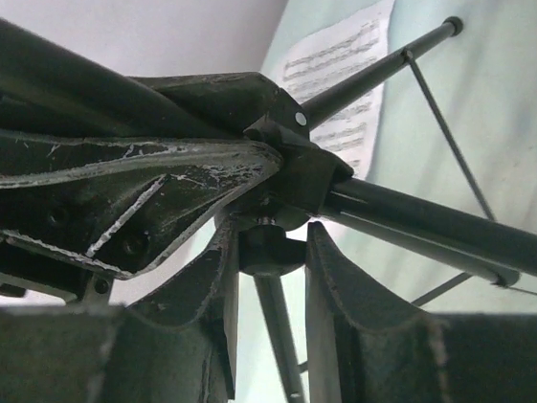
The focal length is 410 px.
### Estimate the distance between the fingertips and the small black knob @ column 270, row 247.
1.2 cm

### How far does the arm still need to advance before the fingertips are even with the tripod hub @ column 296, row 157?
0.9 cm

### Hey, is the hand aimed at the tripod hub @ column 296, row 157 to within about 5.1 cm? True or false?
True

